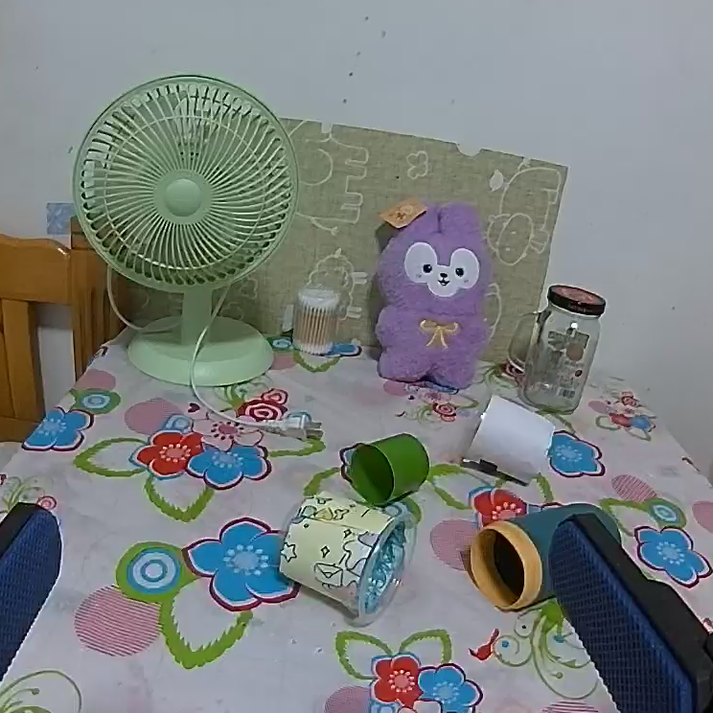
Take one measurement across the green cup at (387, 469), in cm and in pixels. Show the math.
Physical size ≈ 7.2 cm
Endpoints: (347, 479), (428, 461)
Apparent size = √((428 - 347)² + (479 - 461)²) = 83 px
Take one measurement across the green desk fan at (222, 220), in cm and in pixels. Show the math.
Physical size ≈ 20.2 cm
Endpoints: (105, 264), (296, 194)
Apparent size = √((296 - 105)² + (264 - 194)²) = 203 px
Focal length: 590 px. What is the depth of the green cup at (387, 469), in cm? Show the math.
Distance = focal length · physical size / apparent size = 590 · 7.2 / 83 = 51.2 cm
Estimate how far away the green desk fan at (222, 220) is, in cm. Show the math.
Distance = focal length · physical size / apparent size = 590 · 20.2 / 203 = 58.7 cm
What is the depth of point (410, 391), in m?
0.68
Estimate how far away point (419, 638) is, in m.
0.34
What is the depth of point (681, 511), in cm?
48.1
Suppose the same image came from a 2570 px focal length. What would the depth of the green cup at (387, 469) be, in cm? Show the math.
Distance = focal length · physical size / apparent size = 2570 · 7.2 / 83 = 222.9 cm
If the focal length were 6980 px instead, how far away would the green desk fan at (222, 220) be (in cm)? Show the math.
Distance = focal length · physical size / apparent size = 6980 · 20.2 / 203 = 694.6 cm
